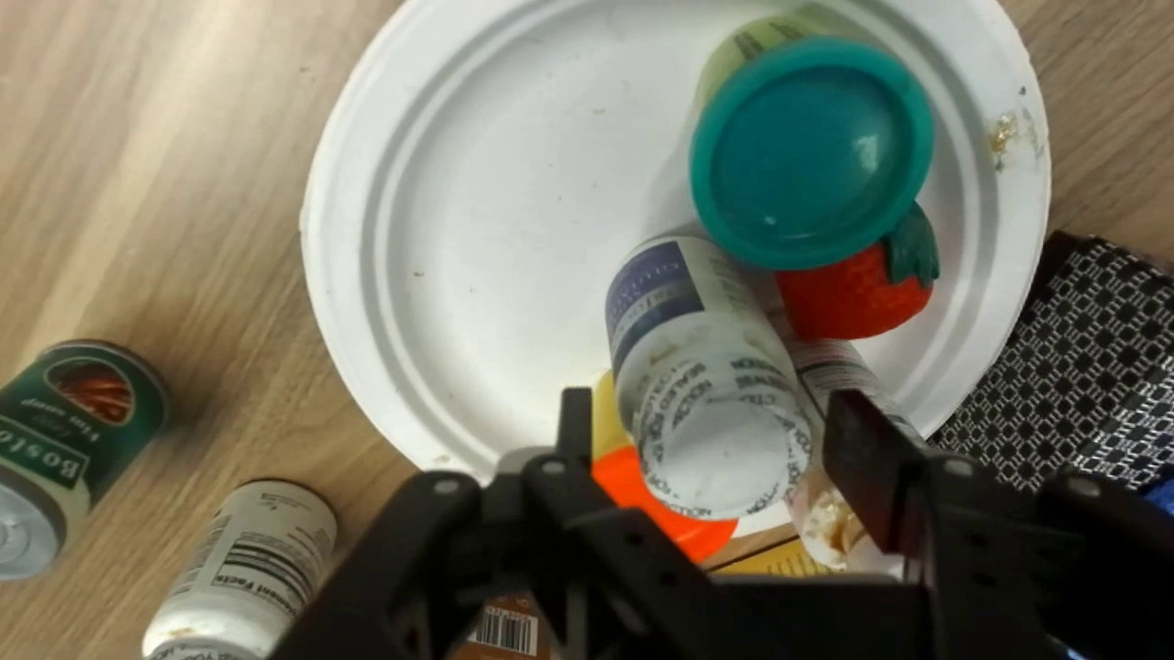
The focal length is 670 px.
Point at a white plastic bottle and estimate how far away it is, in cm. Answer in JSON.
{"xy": [692, 353], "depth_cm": 15.4}
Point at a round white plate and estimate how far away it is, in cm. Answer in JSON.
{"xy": [515, 230], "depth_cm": 21.1}
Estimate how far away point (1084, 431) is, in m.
0.186
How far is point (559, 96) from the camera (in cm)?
19.0
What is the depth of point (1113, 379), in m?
0.182
